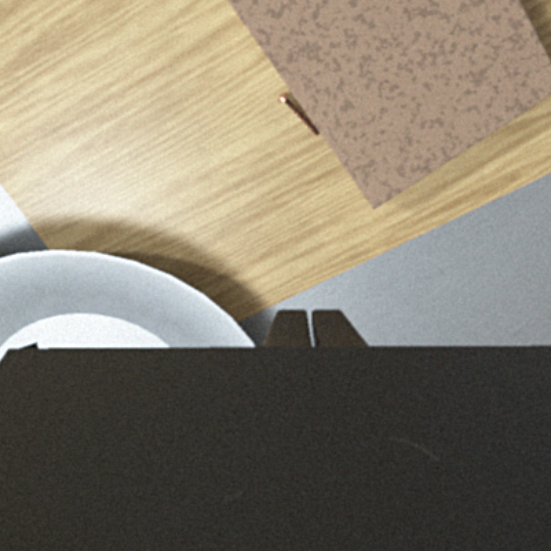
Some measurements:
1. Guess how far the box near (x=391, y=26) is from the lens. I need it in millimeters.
293 mm
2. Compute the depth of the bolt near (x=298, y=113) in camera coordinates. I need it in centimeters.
32.6 cm
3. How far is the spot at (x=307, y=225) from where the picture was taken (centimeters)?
35.8 cm
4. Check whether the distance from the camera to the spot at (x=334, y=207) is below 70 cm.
yes
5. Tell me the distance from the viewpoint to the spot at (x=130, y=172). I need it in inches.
13.5 in
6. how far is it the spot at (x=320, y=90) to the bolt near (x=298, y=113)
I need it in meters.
0.024 m
